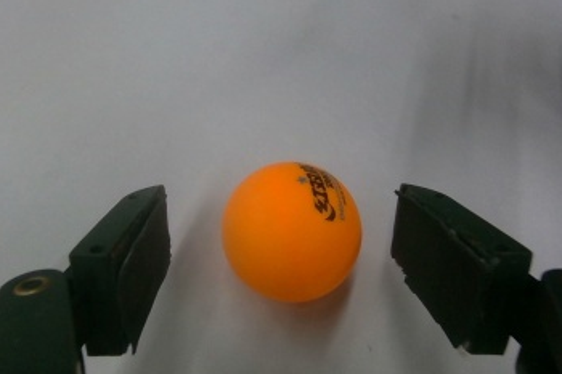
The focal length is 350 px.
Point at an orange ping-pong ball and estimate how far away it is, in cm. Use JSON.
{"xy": [293, 231], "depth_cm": 8.4}
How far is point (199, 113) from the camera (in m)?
0.154
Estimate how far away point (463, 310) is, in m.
0.070
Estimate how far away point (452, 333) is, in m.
0.074
